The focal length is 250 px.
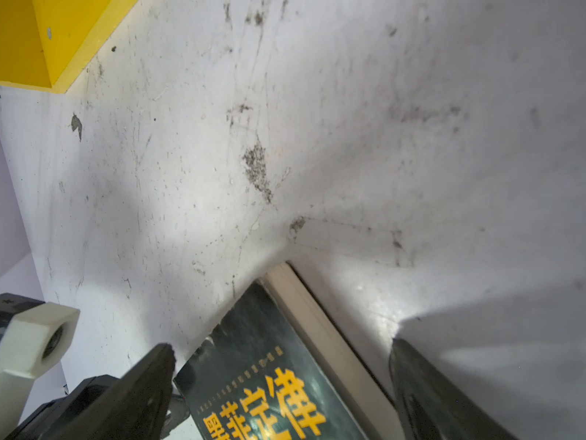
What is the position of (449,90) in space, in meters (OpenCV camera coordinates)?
(0.047, -0.036, 0.076)

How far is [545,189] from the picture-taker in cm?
6.9

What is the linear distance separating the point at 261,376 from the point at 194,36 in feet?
0.553

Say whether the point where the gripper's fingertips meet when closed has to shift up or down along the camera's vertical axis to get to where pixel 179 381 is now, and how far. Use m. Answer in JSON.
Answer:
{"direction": "down", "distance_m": 0.060}

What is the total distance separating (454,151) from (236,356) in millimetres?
127

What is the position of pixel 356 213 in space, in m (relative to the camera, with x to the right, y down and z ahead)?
(0.024, -0.002, 0.098)

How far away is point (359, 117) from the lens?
3.58 inches

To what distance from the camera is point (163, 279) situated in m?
0.197

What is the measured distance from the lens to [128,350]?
0.274 meters

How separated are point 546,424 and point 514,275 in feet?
0.136

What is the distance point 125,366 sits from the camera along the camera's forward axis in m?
0.288

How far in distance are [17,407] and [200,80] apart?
212 millimetres

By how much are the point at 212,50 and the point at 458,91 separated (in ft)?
0.370

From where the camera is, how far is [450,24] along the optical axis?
73mm

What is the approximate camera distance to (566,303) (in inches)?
2.78

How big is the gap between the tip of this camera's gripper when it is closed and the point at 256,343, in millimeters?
25

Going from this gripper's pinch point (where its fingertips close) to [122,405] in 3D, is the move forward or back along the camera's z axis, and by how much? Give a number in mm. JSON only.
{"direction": "back", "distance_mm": 30}

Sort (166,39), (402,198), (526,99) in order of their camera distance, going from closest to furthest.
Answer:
(526,99)
(402,198)
(166,39)

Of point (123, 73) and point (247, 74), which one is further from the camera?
point (123, 73)

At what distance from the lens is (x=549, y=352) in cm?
7.4

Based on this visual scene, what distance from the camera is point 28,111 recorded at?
0.346 meters

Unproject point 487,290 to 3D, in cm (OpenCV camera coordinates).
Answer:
(5.9, 2.0, 8.0)

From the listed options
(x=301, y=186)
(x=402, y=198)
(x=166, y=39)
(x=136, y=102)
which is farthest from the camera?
(x=136, y=102)

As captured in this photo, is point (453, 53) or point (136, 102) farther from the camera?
point (136, 102)

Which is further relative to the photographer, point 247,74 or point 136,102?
point 136,102

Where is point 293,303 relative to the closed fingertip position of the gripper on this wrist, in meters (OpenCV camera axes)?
(0.006, -0.014, 0.012)

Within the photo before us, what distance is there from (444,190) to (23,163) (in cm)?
65.6
